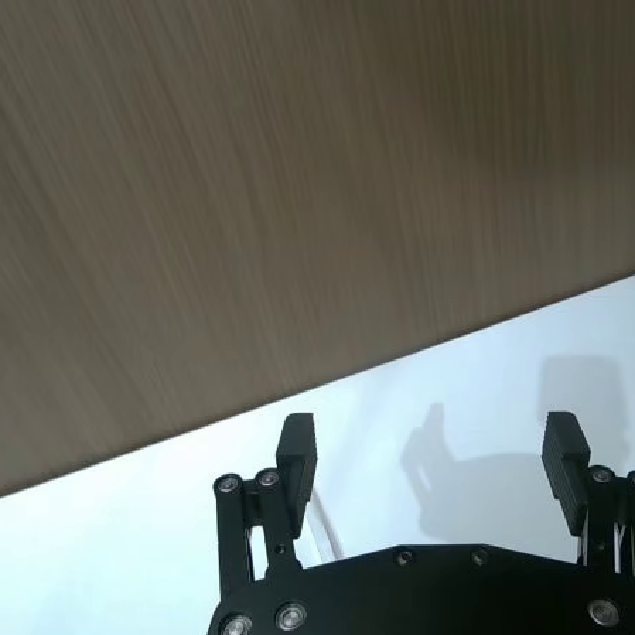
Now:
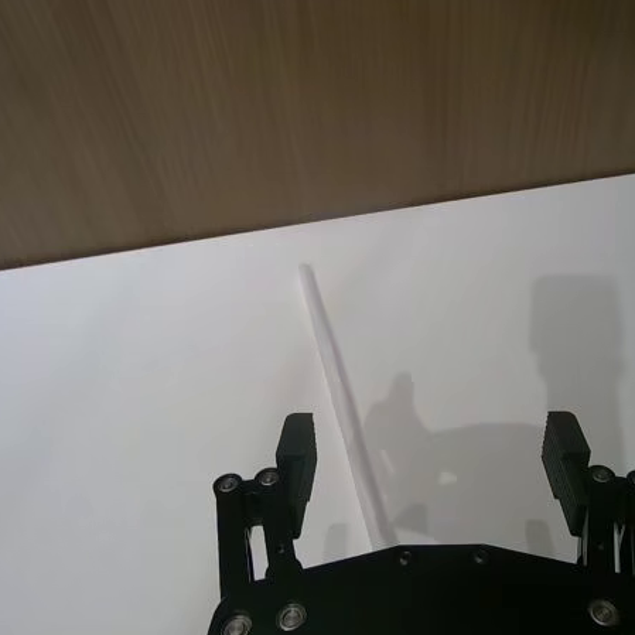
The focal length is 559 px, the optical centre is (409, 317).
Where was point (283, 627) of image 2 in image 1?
on the gripper
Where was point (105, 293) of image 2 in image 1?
[89, 513]
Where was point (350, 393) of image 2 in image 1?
hidden
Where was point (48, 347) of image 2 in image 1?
[29, 590]
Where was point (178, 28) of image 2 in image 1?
[139, 245]
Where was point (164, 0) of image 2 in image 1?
[123, 223]
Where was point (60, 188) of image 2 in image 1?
[36, 412]
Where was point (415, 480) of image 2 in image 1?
out of view
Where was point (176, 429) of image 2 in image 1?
out of view
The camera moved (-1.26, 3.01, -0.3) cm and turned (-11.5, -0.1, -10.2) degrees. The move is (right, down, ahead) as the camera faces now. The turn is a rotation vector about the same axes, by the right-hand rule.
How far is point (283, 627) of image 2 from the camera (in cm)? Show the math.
Same point in image 1: it moves with the camera, so can't triangulate
Estimated depth ≈ 10.4 cm
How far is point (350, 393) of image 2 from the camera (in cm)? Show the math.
Same point in image 1: hidden, so can't triangulate
Estimated depth ≈ 29.0 cm
